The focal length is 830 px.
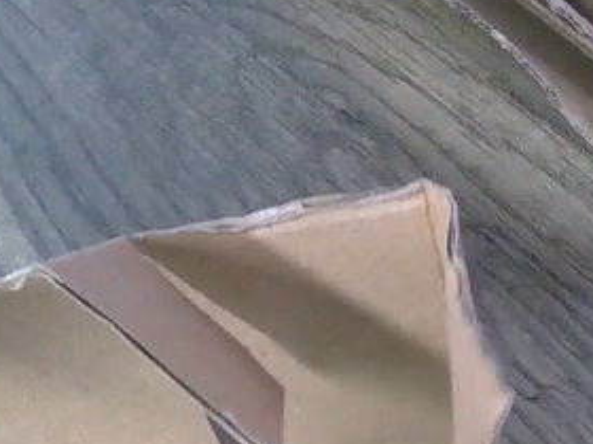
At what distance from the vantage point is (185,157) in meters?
0.250

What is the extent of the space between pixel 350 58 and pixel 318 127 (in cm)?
2.6

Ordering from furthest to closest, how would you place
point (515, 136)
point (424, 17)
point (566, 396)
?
point (424, 17) > point (515, 136) > point (566, 396)

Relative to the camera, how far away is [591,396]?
0.196 m

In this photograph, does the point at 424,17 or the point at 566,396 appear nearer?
the point at 566,396

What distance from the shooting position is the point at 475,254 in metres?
0.219

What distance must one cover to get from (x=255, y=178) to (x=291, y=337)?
0.374ft

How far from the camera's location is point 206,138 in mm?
252

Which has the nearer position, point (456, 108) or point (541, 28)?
point (541, 28)

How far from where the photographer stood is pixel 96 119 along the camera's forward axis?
0.861ft

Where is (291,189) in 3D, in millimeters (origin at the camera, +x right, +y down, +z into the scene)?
(-1, -9, 239)

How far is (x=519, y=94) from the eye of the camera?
24.0 cm

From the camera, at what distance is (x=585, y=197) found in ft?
0.726

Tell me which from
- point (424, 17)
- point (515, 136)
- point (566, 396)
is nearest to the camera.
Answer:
point (566, 396)

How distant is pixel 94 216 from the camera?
24.6 cm

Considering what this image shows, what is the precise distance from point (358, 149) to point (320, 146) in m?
0.011

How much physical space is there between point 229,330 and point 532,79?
0.145 metres

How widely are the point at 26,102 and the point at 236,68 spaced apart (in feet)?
0.224

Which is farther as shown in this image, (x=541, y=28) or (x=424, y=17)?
(x=424, y=17)

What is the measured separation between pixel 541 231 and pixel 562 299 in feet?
0.066

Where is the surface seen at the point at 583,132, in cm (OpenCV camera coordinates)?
(6.3, -2.0, 18.1)

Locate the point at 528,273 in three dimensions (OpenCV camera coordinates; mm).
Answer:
(61, 14, 214)

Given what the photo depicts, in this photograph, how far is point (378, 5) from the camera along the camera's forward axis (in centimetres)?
26.4
